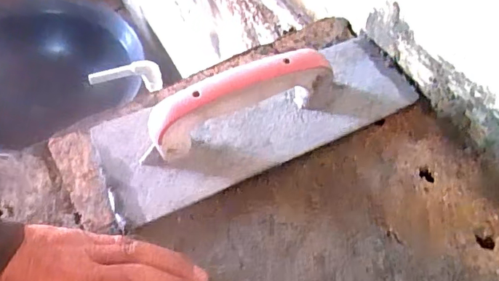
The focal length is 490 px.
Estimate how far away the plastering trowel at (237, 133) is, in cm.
41.3
